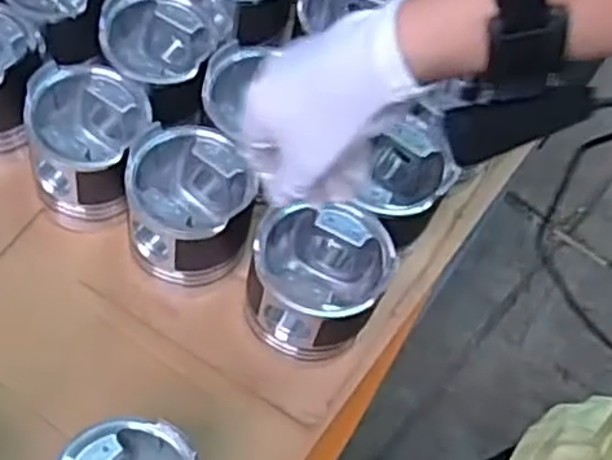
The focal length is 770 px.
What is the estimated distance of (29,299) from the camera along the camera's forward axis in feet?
1.995

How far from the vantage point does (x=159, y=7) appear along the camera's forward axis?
2.218ft

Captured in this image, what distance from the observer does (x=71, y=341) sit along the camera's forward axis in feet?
1.957

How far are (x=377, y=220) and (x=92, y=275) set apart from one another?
0.779 feet

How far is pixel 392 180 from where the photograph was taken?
660 mm

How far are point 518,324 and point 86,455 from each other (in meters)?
0.565

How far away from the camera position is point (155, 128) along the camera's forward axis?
22.75 inches

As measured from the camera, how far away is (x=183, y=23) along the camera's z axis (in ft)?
2.231

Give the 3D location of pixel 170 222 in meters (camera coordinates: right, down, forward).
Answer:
(-0.100, -0.005, 0.559)

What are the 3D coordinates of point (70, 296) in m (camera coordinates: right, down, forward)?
(-0.197, 0.054, 0.619)

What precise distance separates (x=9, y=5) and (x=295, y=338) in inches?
14.53

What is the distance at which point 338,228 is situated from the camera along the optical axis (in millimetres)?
580

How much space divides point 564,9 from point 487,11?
0.111 feet

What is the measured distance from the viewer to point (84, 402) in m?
0.566

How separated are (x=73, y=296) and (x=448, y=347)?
1.366ft

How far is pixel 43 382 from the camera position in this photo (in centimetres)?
57.2

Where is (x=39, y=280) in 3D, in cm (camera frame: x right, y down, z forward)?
(-22.5, 4.1, 62.0)
